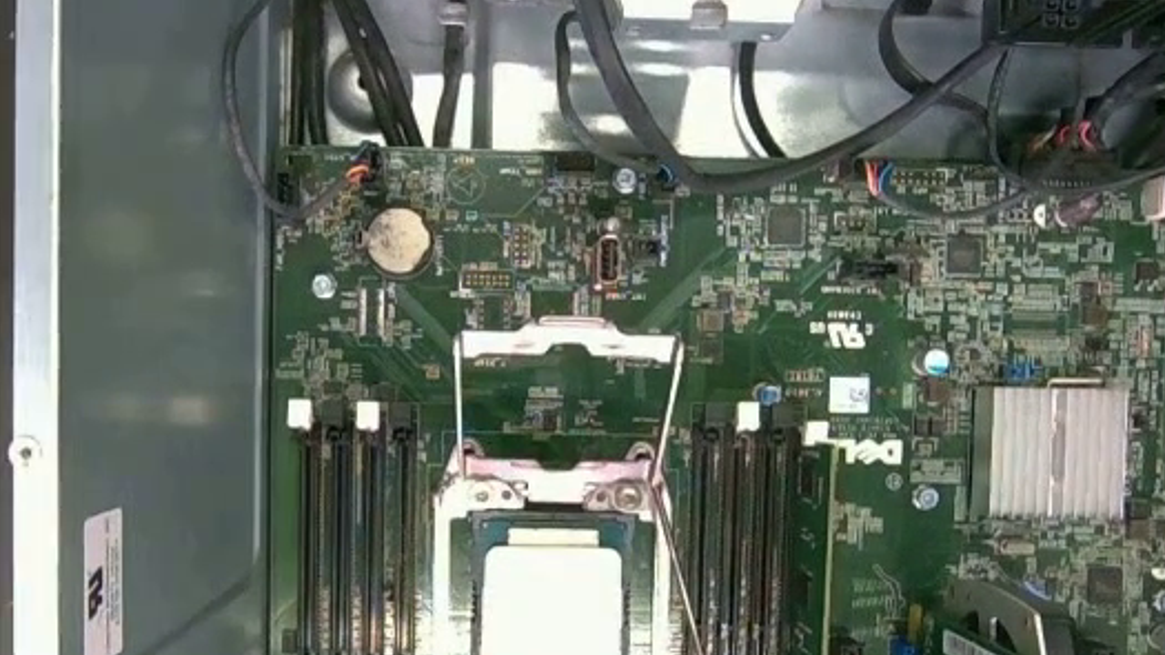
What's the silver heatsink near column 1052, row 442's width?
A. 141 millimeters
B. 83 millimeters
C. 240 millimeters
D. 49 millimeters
D
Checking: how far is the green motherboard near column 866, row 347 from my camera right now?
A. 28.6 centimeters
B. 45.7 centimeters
A
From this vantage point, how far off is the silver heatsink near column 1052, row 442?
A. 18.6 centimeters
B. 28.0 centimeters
B
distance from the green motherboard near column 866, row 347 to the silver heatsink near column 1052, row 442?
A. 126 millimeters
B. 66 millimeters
B
